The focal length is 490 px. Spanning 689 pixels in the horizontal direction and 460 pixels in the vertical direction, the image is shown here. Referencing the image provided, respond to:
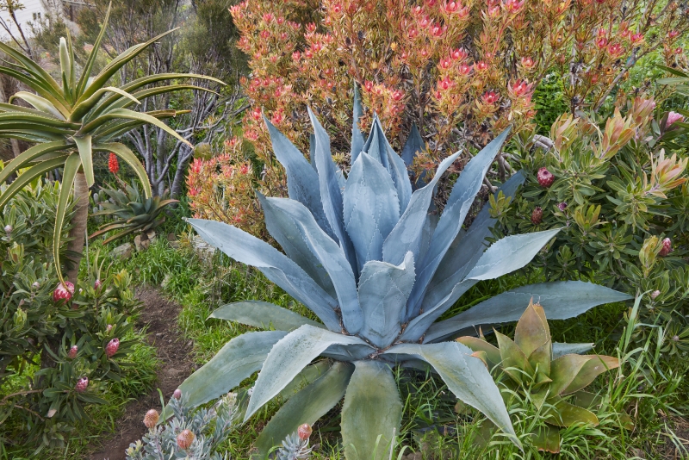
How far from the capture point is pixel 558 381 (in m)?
1.67

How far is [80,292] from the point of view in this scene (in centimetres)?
200

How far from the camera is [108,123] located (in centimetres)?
224

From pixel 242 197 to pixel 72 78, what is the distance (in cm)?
102

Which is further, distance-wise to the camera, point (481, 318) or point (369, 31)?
point (369, 31)

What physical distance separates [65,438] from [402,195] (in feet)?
5.56

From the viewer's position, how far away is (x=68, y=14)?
259 inches

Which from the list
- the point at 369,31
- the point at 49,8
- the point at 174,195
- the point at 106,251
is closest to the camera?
the point at 369,31

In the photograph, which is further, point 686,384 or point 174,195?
point 174,195

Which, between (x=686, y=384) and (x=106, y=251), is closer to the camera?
(x=686, y=384)

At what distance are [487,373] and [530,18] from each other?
160cm

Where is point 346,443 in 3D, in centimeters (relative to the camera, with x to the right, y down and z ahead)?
(1, 71, 164)

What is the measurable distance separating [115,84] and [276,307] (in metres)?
3.21

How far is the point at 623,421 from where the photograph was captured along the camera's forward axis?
1679 millimetres

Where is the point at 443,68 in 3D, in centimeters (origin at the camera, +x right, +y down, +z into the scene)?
(38, -62, 191)

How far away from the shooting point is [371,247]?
1944 millimetres

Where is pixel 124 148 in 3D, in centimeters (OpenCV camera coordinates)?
(-94, -35, 210)

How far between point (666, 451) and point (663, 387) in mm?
266

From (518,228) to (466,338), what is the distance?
1.90 ft

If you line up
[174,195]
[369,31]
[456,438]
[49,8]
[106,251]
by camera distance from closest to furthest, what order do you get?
[456,438] → [369,31] → [106,251] → [174,195] → [49,8]

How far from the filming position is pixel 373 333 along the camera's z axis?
6.38ft

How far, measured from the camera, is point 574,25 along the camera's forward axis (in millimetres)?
2127

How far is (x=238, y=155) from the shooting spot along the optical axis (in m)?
2.94
